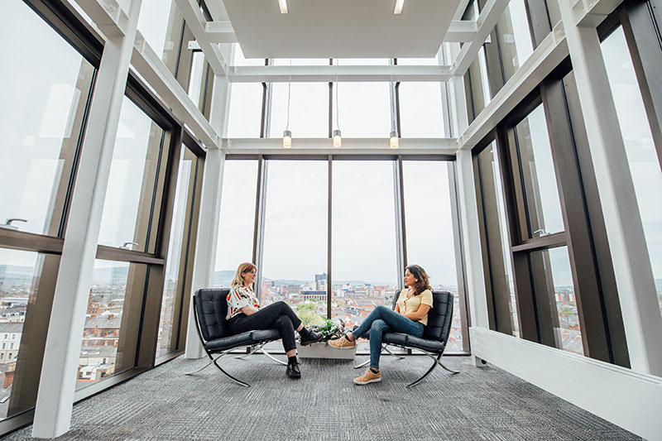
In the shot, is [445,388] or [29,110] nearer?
[29,110]

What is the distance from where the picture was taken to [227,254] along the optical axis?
4.12 metres

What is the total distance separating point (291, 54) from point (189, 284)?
3333 millimetres

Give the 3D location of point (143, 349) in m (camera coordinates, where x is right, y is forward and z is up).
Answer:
(-2.01, 2.99, -1.38)

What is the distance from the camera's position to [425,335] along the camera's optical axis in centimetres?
298

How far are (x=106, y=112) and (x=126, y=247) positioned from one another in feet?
4.34

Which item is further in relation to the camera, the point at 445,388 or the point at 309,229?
the point at 309,229

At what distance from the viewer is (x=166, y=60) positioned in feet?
10.6

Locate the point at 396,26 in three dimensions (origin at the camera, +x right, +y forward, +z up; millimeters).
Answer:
(732, 3111, 2156)

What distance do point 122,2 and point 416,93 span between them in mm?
3908

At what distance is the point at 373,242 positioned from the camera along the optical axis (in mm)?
4219

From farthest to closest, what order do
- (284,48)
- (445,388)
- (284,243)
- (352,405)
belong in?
(284,243) → (284,48) → (445,388) → (352,405)

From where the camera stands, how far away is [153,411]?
81.5 inches

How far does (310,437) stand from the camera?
1741 millimetres

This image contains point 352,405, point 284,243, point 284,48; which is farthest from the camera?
point 284,243

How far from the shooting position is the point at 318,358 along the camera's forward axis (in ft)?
11.4

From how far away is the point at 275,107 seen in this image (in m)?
4.67

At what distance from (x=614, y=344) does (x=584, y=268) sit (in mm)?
556

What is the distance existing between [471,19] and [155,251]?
5.32 m

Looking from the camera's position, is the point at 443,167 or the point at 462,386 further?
the point at 443,167

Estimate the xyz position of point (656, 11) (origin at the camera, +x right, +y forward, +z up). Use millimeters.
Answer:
(2052, 1761, 1314)

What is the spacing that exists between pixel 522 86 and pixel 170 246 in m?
4.25

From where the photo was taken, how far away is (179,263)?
12.2ft
